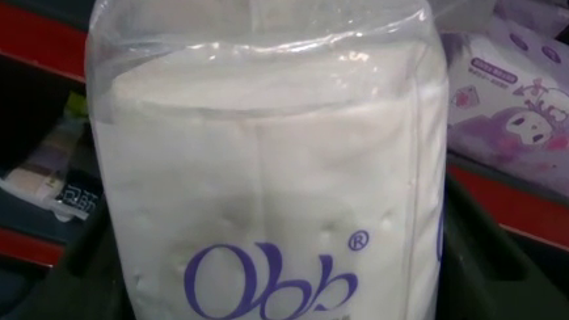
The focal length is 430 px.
<question>If you measured straight from point x=470, y=155 to point x=540, y=156 with a ruler, what would you get (centimetres)? Leave out the unit.</question>
<answer>6.1</answer>
<question>Estimate depth: point x=470, y=155. Report lengths in centimetres. Leave out the unit.</question>
<answer>41.1</answer>
<question>What's the distance to point x=553, y=180 from the camera position (centimetres)? Leave out the unit.</question>
<answer>42.9</answer>
<question>distance camera point x=540, y=156
Report lengths in centimetres. Leave out the unit.</question>
<answer>40.8</answer>
